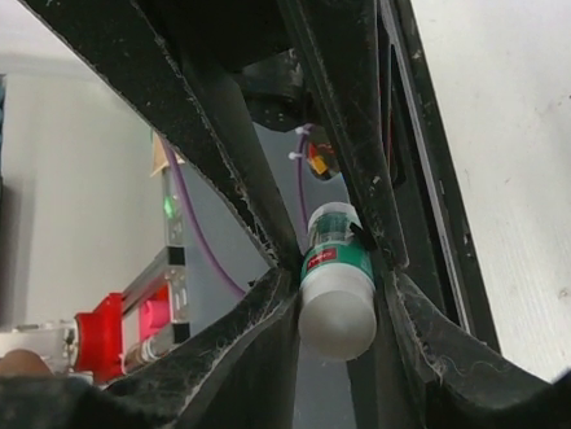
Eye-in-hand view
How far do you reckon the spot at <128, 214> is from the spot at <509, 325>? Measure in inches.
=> Approximately 86.3 inches.
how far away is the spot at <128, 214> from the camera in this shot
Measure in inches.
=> Somewhere near 94.9 inches.
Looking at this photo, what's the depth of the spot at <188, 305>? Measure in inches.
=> Its depth is about 34.2 inches.
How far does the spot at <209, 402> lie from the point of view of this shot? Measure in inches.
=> Depth: 2.5 inches.
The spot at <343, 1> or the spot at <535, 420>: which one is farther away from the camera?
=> the spot at <343, 1>
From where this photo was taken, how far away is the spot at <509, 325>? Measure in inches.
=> Estimated at 14.4 inches.
